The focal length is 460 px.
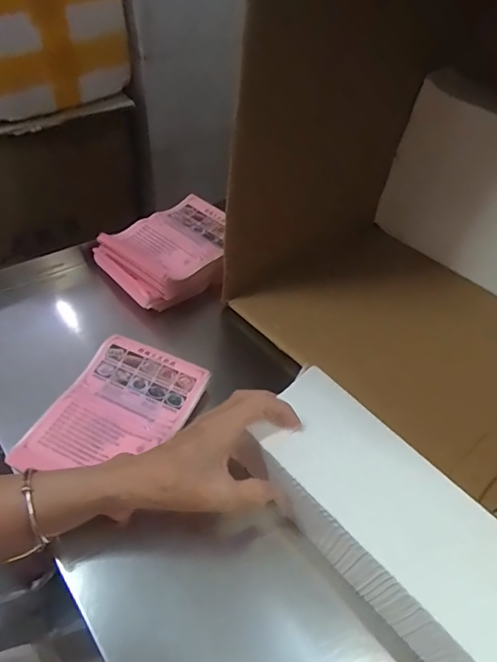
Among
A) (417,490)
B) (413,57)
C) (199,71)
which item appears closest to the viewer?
(417,490)

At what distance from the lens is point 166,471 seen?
1.088ft

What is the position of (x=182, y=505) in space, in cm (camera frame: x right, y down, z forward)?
(-4.9, 13.0, 33.3)

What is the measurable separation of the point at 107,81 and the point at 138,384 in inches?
20.16

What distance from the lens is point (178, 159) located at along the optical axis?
86.0 cm

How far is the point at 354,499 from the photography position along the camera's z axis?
0.363 metres

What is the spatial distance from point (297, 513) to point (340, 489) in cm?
4.3

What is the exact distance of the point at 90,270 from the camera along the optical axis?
0.618m

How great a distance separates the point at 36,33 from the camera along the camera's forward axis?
0.640 metres

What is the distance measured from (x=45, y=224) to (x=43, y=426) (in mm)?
488

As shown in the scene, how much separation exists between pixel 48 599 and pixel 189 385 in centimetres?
76.2

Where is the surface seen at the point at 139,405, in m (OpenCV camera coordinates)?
(-0.111, 0.076, 0.457)

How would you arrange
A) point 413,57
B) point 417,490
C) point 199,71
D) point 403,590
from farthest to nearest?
point 199,71 → point 413,57 → point 417,490 → point 403,590

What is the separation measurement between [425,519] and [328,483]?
3.15 inches

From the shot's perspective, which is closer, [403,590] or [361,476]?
[403,590]

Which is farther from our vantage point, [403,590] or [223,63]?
[223,63]

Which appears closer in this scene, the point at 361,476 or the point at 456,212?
the point at 361,476

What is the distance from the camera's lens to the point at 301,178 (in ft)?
1.764

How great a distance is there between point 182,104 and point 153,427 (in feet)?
1.974

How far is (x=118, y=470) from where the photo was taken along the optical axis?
33.8cm

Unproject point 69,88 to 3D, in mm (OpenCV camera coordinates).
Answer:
(-258, -347, 677)

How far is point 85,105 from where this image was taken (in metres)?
0.710

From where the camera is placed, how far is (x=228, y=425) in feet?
1.177
